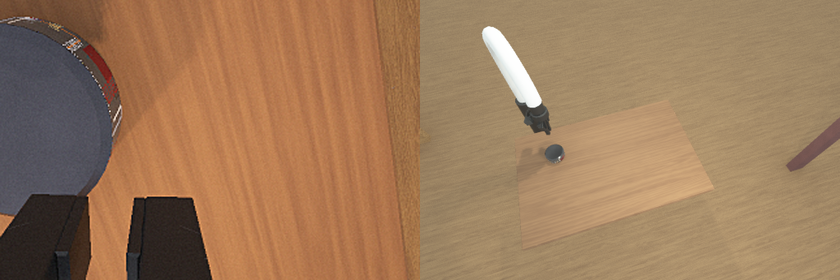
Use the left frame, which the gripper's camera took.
**left or right to line up w/ the can?
[a] right [b] left**
b

**Tell me how much farther the gripper must advance to line up with the can.
[a] 26 mm [b] 136 mm [c] 45 mm [d] 78 mm**
d

